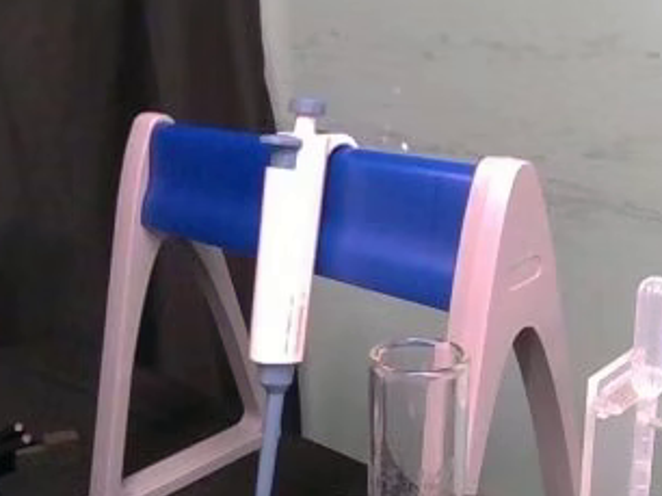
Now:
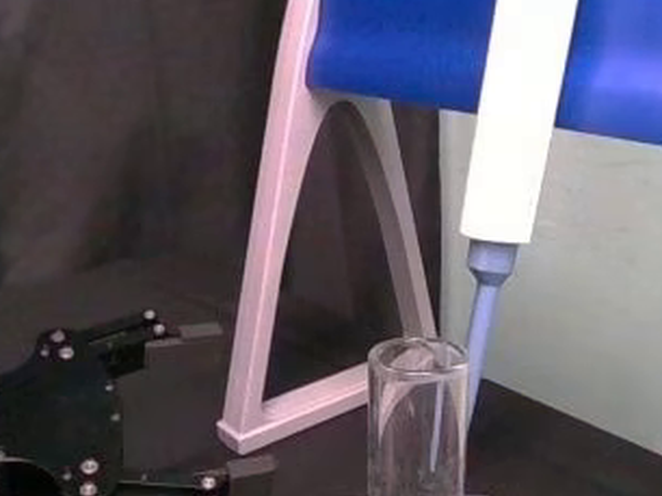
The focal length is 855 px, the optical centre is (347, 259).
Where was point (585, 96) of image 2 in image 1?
[334, 254]
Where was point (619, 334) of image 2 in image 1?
hidden
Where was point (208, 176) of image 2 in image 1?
[76, 268]
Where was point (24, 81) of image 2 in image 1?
out of view
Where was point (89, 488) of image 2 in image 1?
out of view
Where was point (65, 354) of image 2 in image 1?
out of view
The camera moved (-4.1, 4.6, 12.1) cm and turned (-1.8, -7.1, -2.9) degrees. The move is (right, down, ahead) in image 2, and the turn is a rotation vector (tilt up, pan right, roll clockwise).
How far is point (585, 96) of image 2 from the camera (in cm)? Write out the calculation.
In image 1: (334, 254)
Lens distortion: small
Without the rotation = (334, 254) rotated by (1.8, 7.1, 2.9) degrees = (441, 229)
Shift in x = 441 - 585 = -144 px
Pixels from centre = 441 - 347 = 94 px
Depth = (focal length · move right - pixels from centre · move ahead) / shift = (855 · (-4.1) - 94 · 12.1) / (-144) = (-3505.5 - 1137.4) / (-144) = -4642.9 / (-144) = 32.2 cm
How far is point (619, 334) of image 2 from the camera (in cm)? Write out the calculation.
In image 1: hidden, so can't triangulate
Depth by eye ≈ 86.0 cm
